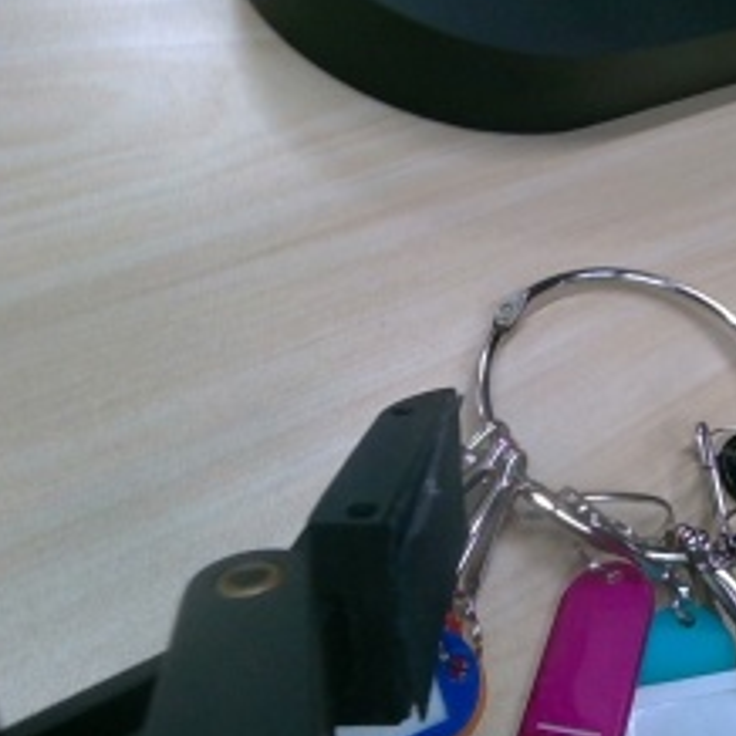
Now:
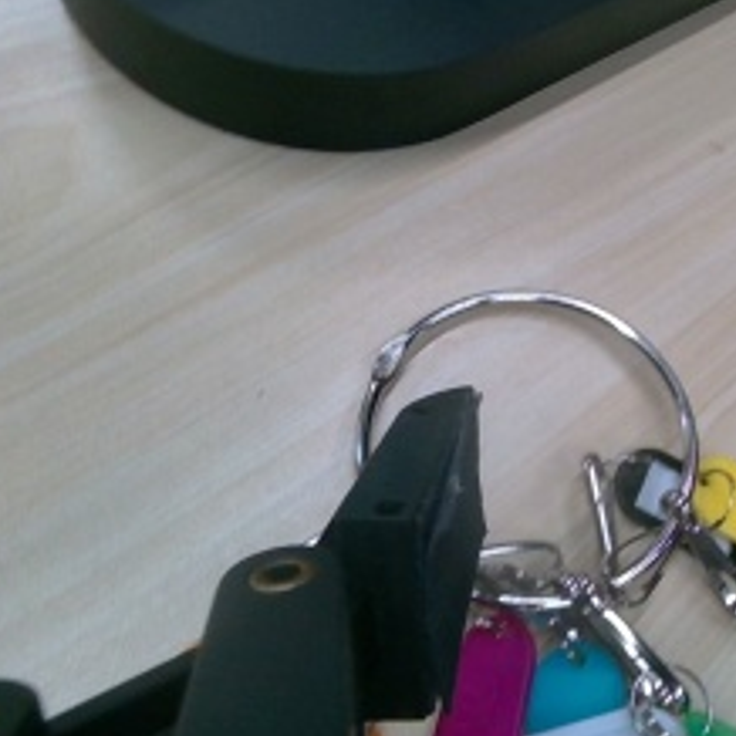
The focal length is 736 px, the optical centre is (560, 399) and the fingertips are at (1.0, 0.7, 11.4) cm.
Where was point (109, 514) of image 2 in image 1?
[225, 413]
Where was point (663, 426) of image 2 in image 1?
out of view
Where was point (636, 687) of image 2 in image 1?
out of view
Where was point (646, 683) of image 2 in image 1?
out of view
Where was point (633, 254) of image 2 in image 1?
[734, 259]
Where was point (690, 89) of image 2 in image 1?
out of view
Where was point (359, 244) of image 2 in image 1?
[483, 209]
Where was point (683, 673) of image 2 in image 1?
out of view
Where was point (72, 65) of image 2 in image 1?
[234, 20]
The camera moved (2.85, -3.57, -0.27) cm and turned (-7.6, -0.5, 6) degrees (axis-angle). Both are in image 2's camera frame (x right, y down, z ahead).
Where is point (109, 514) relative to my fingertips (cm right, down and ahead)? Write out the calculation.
Match in image 1: (225, 413)
Lens distortion: small
Without the rotation = (225, 413) rotated by (7.6, 0.5, -6) degrees = (230, 350)
Disparity in y = 350 - 514 = -164 px
Pixels from centre = 350 - 399 = -49 px
Depth = (focal length × move down - pixels from centre × move ahead) / disparity = (736 × (-3.57) - (-49) × (-0.27)) / (-164) = (-2627.52 - 13.23) / (-164) = -2640.75 / (-164) = 16.1 cm
Right of the camera ≈ -10.0 cm
Down from the camera ≈ 2.6 cm
Offset = (right, down, depth) - fingertips = (-10.0, 2.6, 16.1) - (1.0, 0.7, 11.4) = (-11.0, 1.9, 4.7) cm
Is that point where the fingertips would close? no
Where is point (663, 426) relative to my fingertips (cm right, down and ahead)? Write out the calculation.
Match in image 1: out of view, so can't triangulate
Depth ≈ 20.6 cm
Right of the camera = (x - centre x) × depth / focal length = (663 - 560) × 20.6 / 736 = 2.9 cm
Down from the camera = (y - centre y) × depth / focal length = (426 - 399) × 20.6 / 736 = 0.8 cm
Offset = (right, down, depth) - fingertips = (2.9, 0.8, 20.6) - (1.0, 0.7, 11.4) = (1.9, 0.1, 9.2) cm
Is that point where the fingertips would close? no
